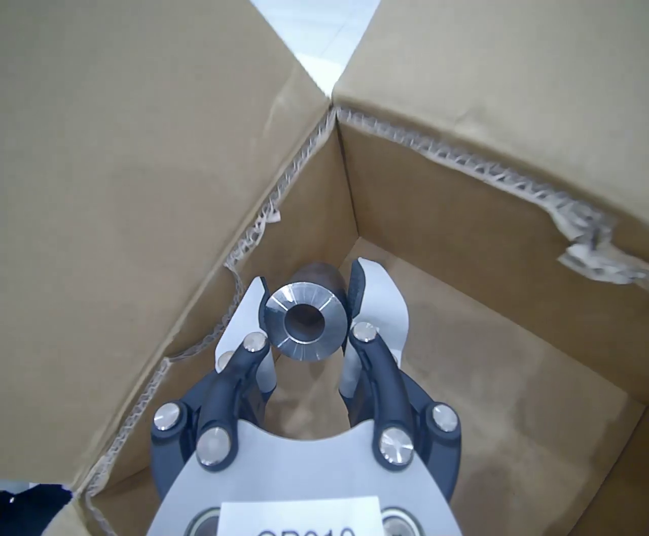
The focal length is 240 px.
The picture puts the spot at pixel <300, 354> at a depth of 10.6 centimeters.
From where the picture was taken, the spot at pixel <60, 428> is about 10.4 centimeters away.
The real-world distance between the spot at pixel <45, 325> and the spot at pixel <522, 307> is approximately 27.4 centimeters.
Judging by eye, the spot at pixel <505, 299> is 18.1 centimeters from the camera.
